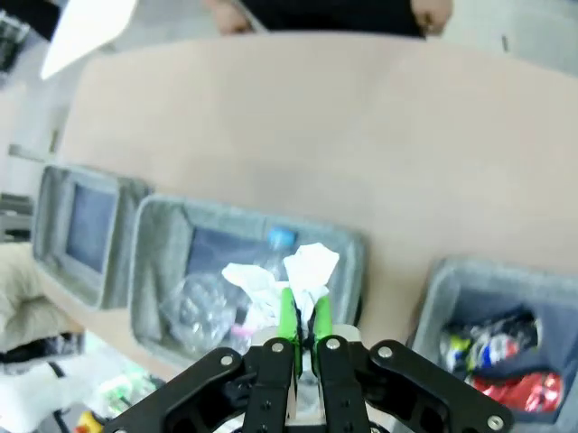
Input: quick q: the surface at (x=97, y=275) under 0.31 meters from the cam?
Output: No
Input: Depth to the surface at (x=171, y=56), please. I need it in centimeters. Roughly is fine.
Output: Roughly 53 centimeters
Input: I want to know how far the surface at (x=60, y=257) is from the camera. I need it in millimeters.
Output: Roughly 608 millimeters
